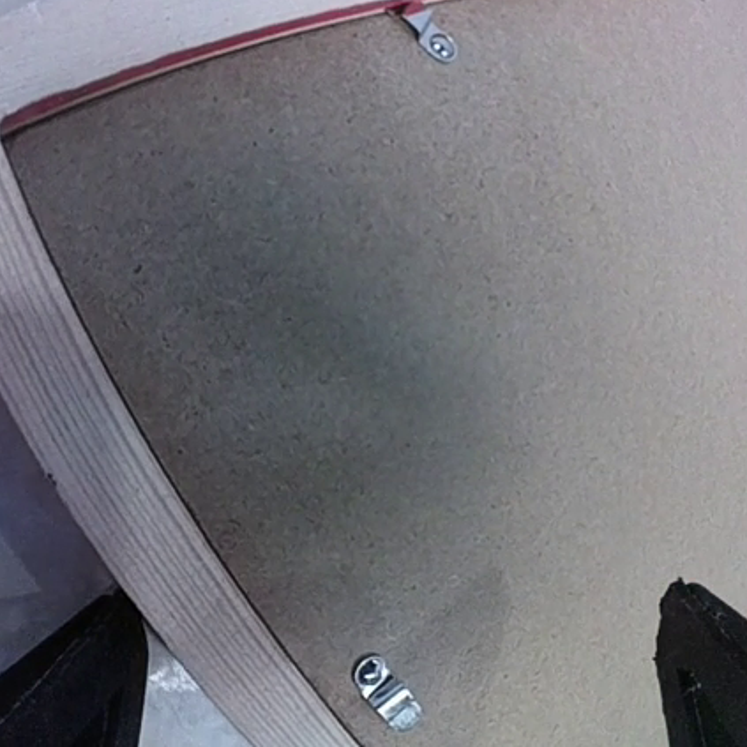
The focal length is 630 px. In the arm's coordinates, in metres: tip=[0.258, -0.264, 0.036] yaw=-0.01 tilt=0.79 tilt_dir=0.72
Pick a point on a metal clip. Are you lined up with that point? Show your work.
Metal clip: pixel (433, 39)
Where the gripper would land if lowered straight down: (334, 597)
Offset right in the image ≈ 0.027 m
Offset up in the image ≈ 0.115 m
Image right, in the arm's axes = (cos(yaw), sin(yaw)) = (cos(-0.01), sin(-0.01)) = (1.000, -0.010)
Image up, in the arm's axes = (-sin(yaw), cos(yaw)) = (0.010, 1.000)
Move = offset right × image right + offset up × image up = 0.027 × (1.000, -0.010) + 0.115 × (0.010, 1.000) = (0.028, 0.115) m
Goal = tip + move = (0.258, -0.264) + (0.028, 0.115) = (0.286, -0.149) m
Distance to move = √(0.028² + 0.115²) = 0.118 m
Lined up (within 0.02 m)? 0.118 ≥ 0.02, so no
